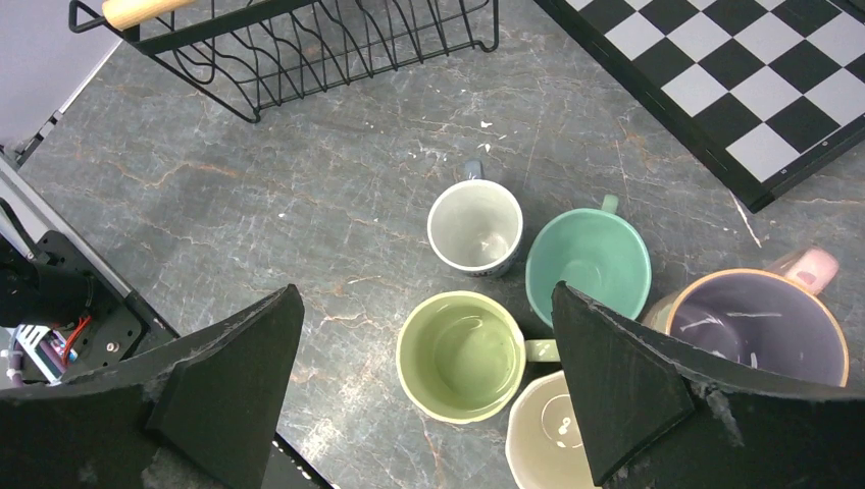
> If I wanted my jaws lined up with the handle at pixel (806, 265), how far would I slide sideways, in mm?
Right 219 mm.
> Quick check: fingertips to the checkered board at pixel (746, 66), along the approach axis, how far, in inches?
9.9 in.
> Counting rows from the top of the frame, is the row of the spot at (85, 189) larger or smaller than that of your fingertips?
Smaller.
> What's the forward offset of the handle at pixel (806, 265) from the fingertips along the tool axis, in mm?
69 mm.
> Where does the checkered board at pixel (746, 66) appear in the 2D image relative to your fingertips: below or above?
Above.
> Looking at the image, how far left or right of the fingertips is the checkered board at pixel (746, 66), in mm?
Right 255 mm.
